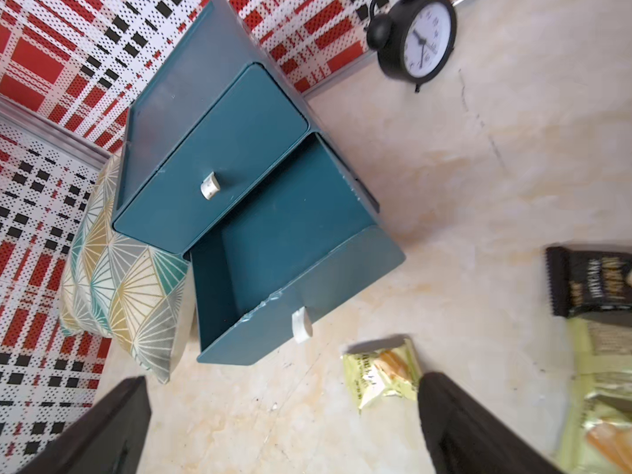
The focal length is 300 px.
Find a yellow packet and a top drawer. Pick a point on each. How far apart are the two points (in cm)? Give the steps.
Yellow packet: pixel (381, 373), depth ≈ 26.5 cm
Top drawer: pixel (252, 128), depth ≈ 24.5 cm
Difference across the image ≈ 22.8 cm
Depth difference = 26.5 - 24.5 = 2.0 cm
Straight-line distance = √(difference across the image² + depth difference²) = √(22.8² + 2.0²) = 22.9 cm
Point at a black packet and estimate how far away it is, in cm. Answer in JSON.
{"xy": [587, 275], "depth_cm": 21.4}
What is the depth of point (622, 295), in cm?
19.8
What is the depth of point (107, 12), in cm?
49.6
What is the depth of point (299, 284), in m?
0.222
